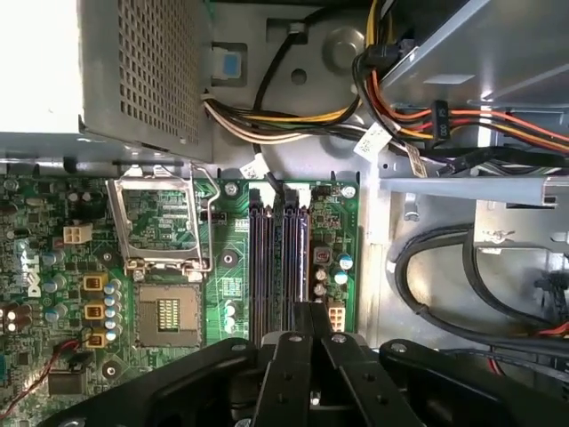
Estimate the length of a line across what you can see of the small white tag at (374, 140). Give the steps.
True size ≈ 1.9 cm
Opposite edges: (363, 157), (383, 128)
Apparent size = √((383 − 363)² + (157 − 128)²) = 35 px
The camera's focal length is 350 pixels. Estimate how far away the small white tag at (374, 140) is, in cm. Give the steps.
Depth = focal length × true size / apparent size = 350 × 1.9 / 35 = 19.0 cm
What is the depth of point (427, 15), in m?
0.124
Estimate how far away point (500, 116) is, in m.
0.200
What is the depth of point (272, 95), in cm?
21.8
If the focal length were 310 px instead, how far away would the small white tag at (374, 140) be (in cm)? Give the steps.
Depth = focal length × true size / apparent size = 310 × 1.9 / 35 = 16.8 cm
